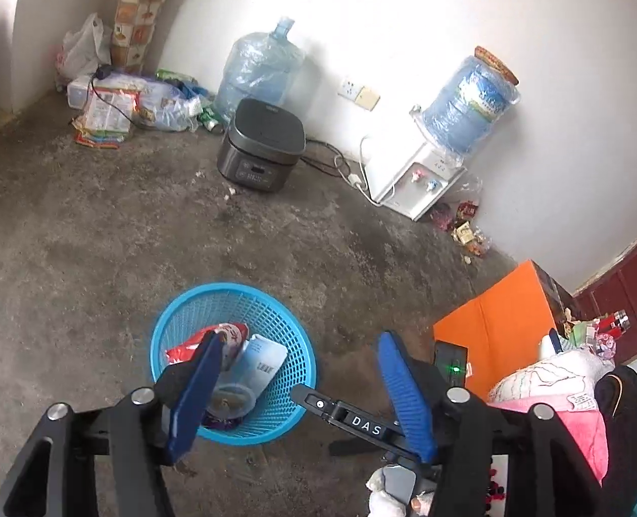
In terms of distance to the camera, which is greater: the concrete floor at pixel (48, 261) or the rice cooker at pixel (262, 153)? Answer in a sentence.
Between the concrete floor at pixel (48, 261) and the rice cooker at pixel (262, 153), the more distant from the lens is the rice cooker.
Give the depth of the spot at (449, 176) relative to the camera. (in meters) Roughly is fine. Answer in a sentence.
From the lens, the spot at (449, 176) is about 1.18 meters away.
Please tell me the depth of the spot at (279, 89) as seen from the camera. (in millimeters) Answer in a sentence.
The distance between the lens and the spot at (279, 89) is 1005 millimeters.
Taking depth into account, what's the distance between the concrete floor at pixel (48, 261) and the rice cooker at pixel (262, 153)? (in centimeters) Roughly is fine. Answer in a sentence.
The distance of the concrete floor at pixel (48, 261) from the rice cooker at pixel (262, 153) is about 63 centimeters.
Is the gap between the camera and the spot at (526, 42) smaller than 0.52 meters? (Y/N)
N.
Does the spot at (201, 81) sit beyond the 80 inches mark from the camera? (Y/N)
N.
